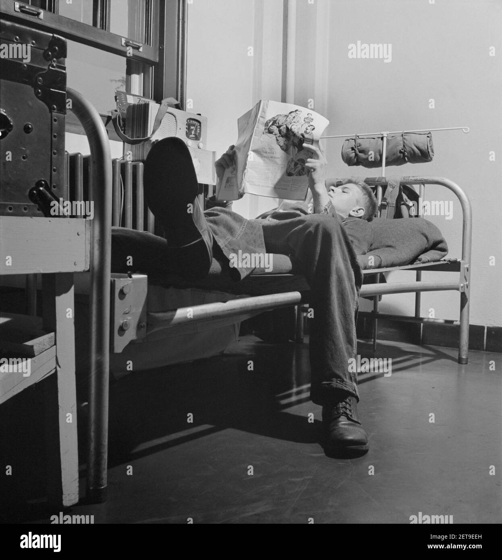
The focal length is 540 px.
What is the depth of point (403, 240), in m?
1.94
